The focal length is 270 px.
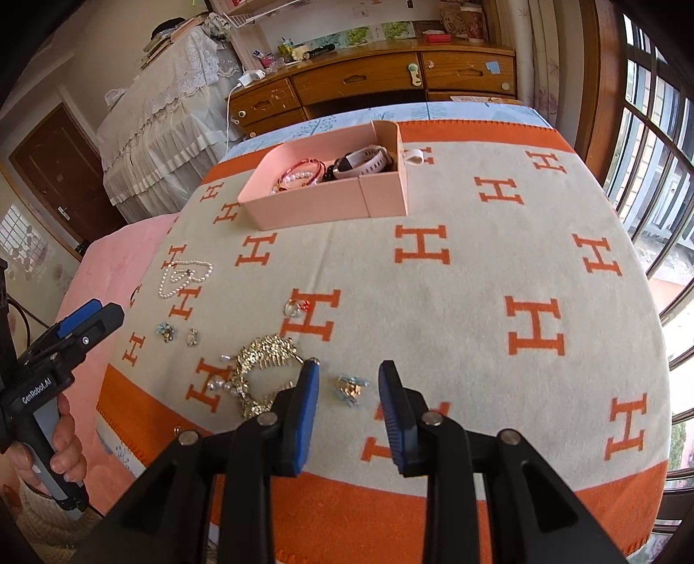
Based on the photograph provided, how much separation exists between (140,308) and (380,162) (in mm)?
375

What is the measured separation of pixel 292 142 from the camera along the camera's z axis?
0.304 m

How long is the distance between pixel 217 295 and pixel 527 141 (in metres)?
0.441

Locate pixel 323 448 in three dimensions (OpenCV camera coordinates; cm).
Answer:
(-1.6, 9.8, 15.5)

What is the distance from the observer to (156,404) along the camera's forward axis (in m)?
0.211

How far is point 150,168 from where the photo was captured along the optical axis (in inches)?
44.11

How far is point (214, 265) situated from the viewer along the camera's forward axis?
0.285m

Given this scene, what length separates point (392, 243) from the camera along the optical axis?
22.4 cm

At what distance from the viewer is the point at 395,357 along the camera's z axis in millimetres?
174

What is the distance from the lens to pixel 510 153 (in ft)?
0.813

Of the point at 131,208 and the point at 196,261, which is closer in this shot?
the point at 196,261

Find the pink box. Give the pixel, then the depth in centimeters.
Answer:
(304, 204), 24.4 centimeters

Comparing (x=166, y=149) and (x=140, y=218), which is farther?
(x=140, y=218)

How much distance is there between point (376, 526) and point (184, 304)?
0.291 meters

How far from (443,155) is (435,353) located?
243 millimetres

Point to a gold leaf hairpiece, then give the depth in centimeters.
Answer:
[260, 360], 20.2 centimeters

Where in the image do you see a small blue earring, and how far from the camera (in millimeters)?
(352, 389), 165 millimeters

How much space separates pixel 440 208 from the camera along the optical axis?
0.230 m

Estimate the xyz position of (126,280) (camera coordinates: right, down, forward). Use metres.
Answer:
(-0.731, -0.063, 0.646)

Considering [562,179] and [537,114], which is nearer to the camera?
[562,179]
